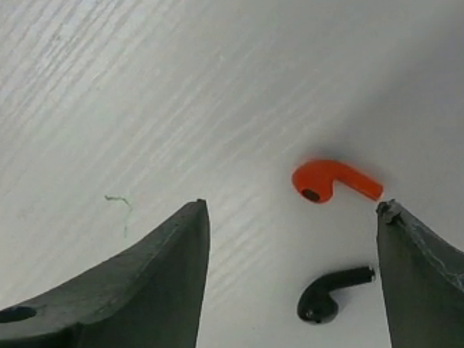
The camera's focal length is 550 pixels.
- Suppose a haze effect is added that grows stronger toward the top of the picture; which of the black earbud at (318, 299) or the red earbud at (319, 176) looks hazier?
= the red earbud
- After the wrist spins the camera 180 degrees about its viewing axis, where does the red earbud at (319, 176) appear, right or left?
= left
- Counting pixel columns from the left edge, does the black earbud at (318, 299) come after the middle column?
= yes
